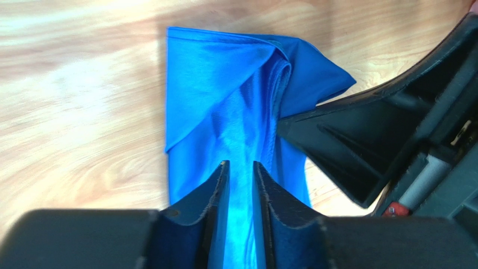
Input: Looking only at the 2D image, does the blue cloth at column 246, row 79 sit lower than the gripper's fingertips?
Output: No.
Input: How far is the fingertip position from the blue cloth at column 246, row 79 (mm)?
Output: Around 67 mm to the blue cloth at column 246, row 79.
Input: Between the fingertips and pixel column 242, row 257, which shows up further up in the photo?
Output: In the photo, the fingertips appear further up.
